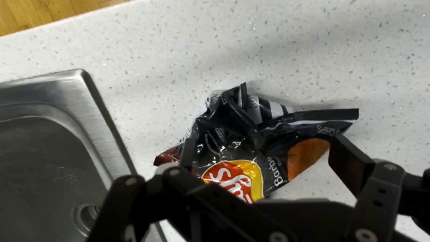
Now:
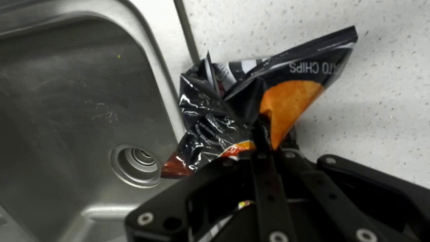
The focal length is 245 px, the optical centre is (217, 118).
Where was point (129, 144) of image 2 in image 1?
[89, 202]
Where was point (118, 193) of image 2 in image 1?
out of view
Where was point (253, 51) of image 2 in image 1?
[168, 144]
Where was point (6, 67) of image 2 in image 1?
out of view
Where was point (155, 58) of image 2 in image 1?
[91, 149]
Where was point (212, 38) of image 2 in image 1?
[134, 135]
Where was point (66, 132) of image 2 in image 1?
[29, 193]
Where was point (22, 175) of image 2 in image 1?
out of view
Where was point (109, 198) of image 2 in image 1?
out of view
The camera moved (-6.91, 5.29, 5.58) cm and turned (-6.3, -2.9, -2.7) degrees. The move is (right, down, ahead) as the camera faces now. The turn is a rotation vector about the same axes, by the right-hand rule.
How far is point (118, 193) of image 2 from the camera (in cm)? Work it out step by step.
In image 1: out of view, so can't triangulate
Estimated depth ≈ 55.0 cm
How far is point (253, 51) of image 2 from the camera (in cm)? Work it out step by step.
In image 1: (168, 144)
Lens distortion: small
With the camera's turn undone = (168, 144) rotated by (6.3, 2.9, 2.7) degrees = (180, 115)
Disparity in x = 180 - 253 = -73 px
Pixels from centre = 180 - 217 = -37 px
Depth = (focal length × move right - pixels from centre × move ahead) / disparity = (245 × (-6.91) - (-37) × 5.58) / (-73) = (-1692.95 - (-206.46)) / (-73) = -1486.49 / (-73) = 20.4 cm
